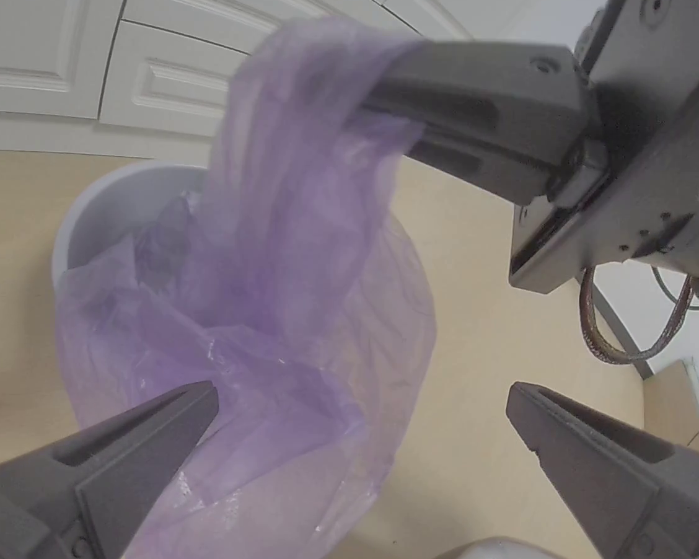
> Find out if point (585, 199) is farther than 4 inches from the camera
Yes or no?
No
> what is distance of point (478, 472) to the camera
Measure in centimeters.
56.2 centimeters
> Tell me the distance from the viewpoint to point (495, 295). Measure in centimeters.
104.6 centimeters
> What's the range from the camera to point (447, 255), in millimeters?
1016 millimeters
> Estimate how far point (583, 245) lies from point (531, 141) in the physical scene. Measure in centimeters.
3.3 centimeters
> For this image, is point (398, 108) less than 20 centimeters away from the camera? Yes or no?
Yes
